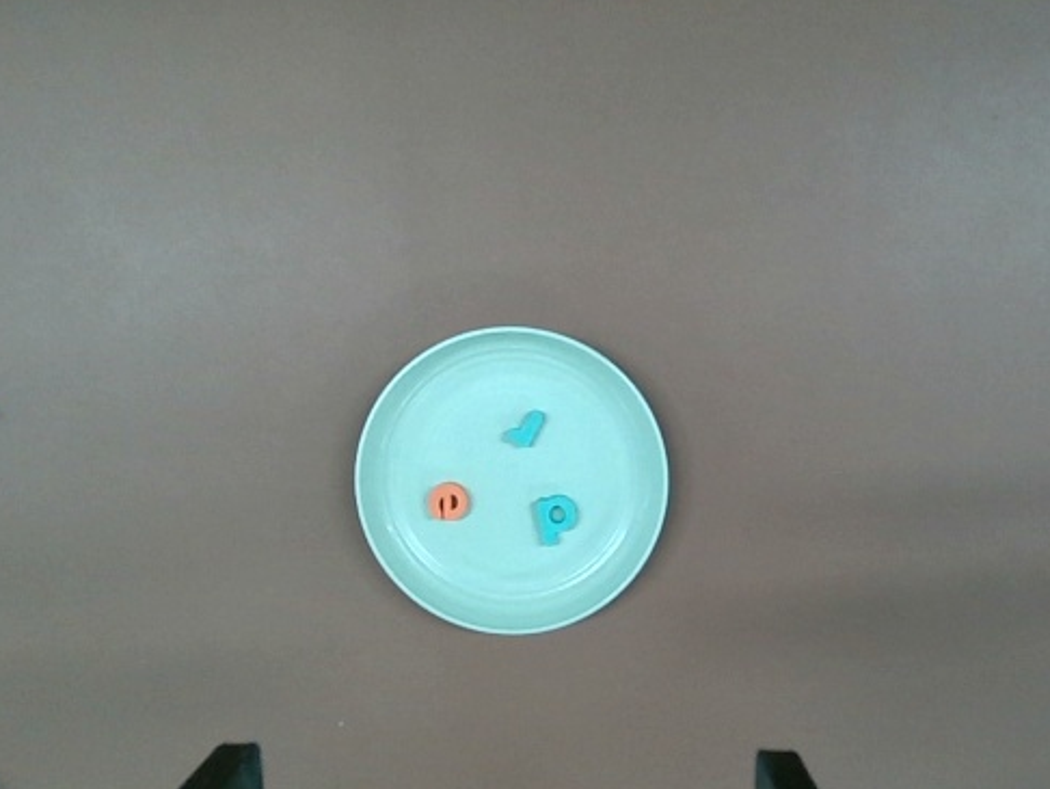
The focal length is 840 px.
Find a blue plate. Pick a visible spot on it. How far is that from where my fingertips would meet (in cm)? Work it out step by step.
Where the fingertips would meet: pixel (516, 768), depth ≈ 16.4 cm
Blue plate: pixel (510, 461), depth ≈ 55.0 cm
Ahead = object depth - fingertip depth = 55.0 - 16.4 = 38.6 cm
Right of the fingertips ≈ -2.9 cm
Down from the fingertips ≈ -6.1 cm
Total distance = √(ahead² + right² + down²) = √(38.6² + (-2.9)² + (-6.1)²) = 39.2 cm
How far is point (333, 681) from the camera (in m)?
0.579
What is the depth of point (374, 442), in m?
0.531
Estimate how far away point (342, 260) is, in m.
0.535
